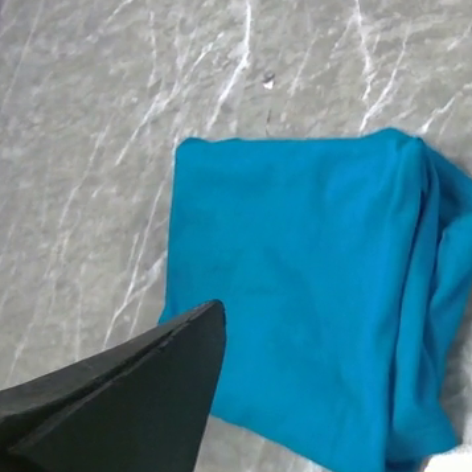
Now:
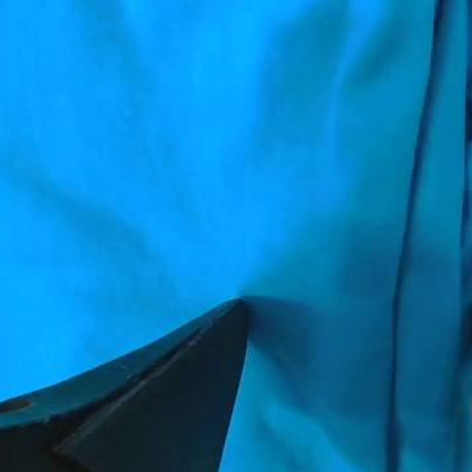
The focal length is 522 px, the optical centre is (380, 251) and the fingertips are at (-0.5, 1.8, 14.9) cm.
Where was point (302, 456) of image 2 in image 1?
[354, 392]
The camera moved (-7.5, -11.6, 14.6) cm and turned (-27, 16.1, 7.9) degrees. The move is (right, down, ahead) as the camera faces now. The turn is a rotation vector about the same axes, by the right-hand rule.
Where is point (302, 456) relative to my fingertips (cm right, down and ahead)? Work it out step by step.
Match in image 1: (354, 392)
Lens distortion: small
With the camera's turn undone = (354, 392) rotated by (27, -16.1, -7.9) degrees = (203, 154)
Parallax in y = 154 - 456 = -302 px
Pixels from centre = 154 - 251 = -97 px
Depth = (focal length * move down - pixels from centre * move ahead) / parallax = (522 * (-11.6) - (-97) * 14.6) / (-302) = (-6055.2 - (-1416.2)) / (-302) = -4639 / (-302) = 15.4 cm
Right of the camera = (x - centre x) * depth / focal length = (302 - 380) * 15.4 / 522 = -2.3 cm
Down from the camera = (y - centre y) * depth / focal length = (456 - 251) * 15.4 / 522 = 6.0 cm
Offset = (right, down, depth) - fingertips = (-2.3, 6.0, 15.4) - (-0.5, 1.8, 14.9) = (-1.8, 4.2, 0.5) cm
Is that point where the fingertips would close? no
